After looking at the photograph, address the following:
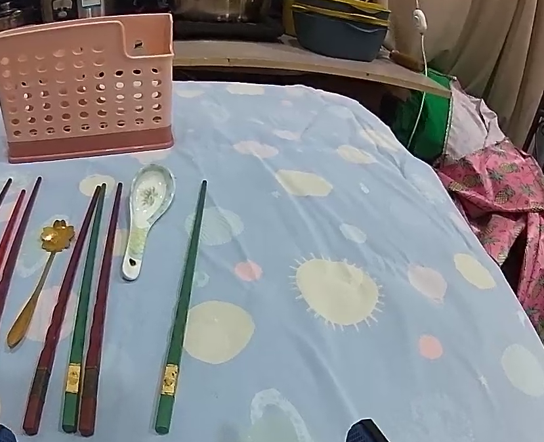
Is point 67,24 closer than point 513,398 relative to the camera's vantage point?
No

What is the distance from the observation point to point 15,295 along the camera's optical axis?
0.232 meters

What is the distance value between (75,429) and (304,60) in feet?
2.610

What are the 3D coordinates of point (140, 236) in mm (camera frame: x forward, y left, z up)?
(292, 97, -10)

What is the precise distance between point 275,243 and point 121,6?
3.183ft

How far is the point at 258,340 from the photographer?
0.768ft

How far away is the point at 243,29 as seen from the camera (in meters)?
0.908

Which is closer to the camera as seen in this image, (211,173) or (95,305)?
(95,305)

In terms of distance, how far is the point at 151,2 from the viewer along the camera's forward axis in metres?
1.168

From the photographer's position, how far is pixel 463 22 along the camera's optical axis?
3.738ft

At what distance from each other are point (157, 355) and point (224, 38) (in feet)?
2.891

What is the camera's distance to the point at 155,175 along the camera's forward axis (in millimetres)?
331

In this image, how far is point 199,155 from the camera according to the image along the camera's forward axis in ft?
1.354

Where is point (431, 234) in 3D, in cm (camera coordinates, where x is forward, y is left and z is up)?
(36.3, -15.0, -0.6)

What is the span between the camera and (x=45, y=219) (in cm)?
30.3

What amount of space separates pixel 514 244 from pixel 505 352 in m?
0.671

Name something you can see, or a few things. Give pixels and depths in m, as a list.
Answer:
- pink perforated utensil holder (86, 90): 0.363 m
- gold spoon (37, 284): 0.243 m
- white ceramic spoon (145, 219): 0.312 m

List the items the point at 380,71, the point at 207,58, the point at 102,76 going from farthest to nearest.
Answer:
the point at 380,71 → the point at 207,58 → the point at 102,76
